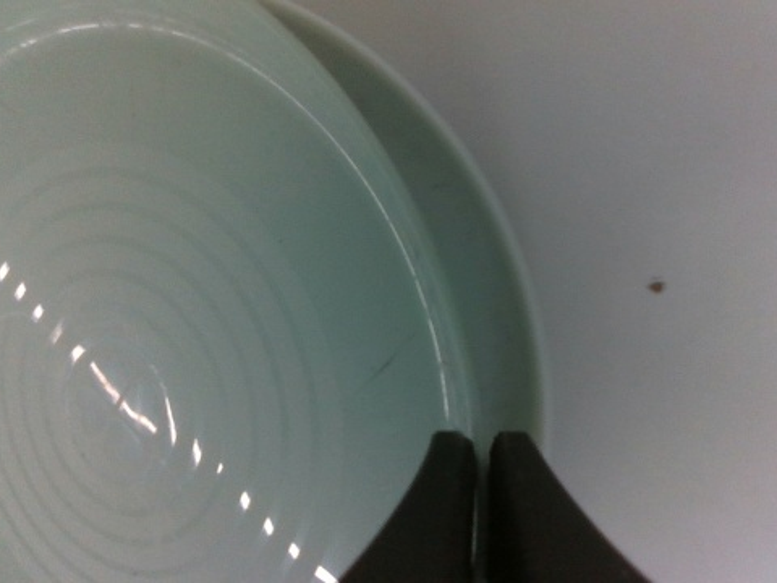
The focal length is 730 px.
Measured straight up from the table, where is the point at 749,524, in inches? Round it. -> 0 inches
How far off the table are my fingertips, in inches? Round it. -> 2 inches
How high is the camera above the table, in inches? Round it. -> 7 inches
